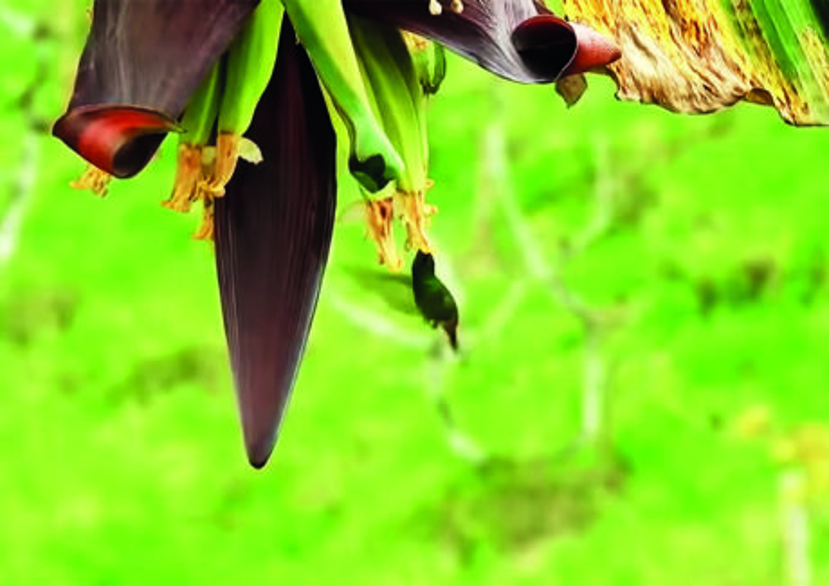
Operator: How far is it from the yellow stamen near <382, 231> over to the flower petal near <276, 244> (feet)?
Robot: 0.3 ft
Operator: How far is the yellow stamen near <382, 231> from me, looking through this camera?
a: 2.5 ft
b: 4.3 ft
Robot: b
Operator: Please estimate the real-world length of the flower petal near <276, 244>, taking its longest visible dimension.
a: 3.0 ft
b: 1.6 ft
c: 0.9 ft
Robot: c
